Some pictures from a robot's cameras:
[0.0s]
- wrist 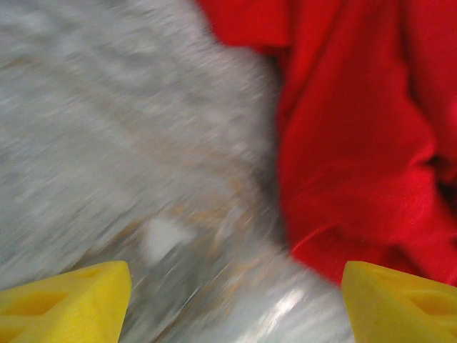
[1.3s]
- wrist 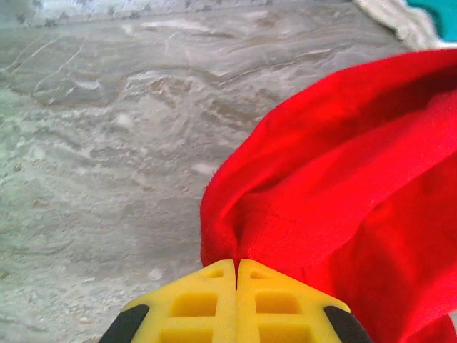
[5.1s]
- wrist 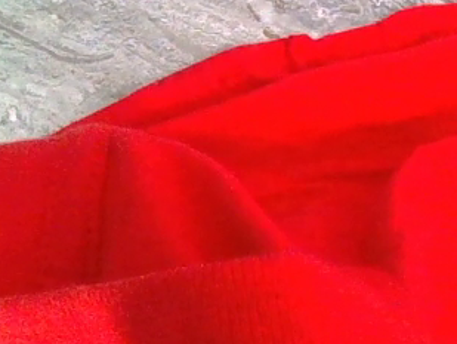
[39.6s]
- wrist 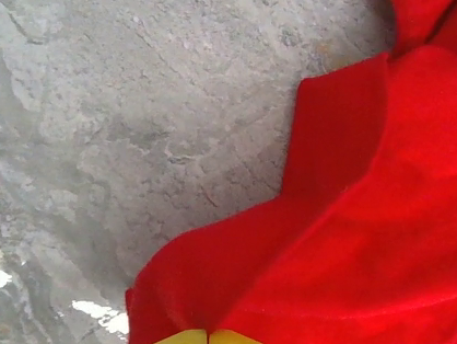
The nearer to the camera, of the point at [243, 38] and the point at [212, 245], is the point at [212, 245].
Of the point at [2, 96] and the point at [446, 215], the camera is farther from the point at [446, 215].
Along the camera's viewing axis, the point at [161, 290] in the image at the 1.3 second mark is 7.0 centimeters out.
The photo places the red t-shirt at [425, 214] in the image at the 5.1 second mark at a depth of 24.2 centimeters.
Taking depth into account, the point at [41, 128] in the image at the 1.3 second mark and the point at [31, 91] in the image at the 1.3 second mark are 5.5 centimeters apart.
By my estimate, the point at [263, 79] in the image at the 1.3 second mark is 37.2 centimeters from the camera.
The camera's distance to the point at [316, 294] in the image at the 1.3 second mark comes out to 6.8 centimeters.
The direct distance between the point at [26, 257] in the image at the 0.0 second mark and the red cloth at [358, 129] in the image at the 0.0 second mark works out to 13.8 centimeters.
